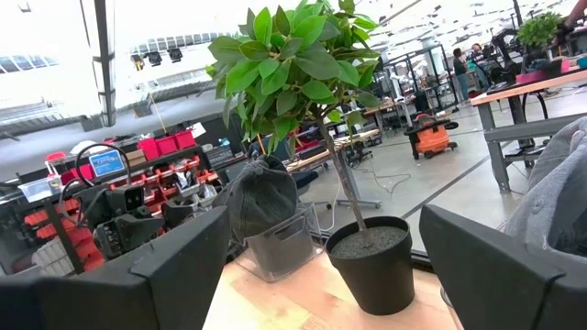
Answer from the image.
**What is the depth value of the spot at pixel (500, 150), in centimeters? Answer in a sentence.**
The z-distance from the camera to the spot at pixel (500, 150) is 249.6 cm.

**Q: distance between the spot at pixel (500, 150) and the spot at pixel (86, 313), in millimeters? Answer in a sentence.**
The 3D distance between the spot at pixel (500, 150) and the spot at pixel (86, 313) comes to 3034 mm.

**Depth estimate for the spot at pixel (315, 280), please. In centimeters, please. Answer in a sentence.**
In camera coordinates, the spot at pixel (315, 280) has a depth of 54.3 cm.

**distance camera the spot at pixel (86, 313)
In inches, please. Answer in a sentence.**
The depth of the spot at pixel (86, 313) is 1.7 in.

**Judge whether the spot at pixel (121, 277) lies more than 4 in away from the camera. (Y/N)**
N

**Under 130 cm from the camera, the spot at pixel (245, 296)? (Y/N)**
Y

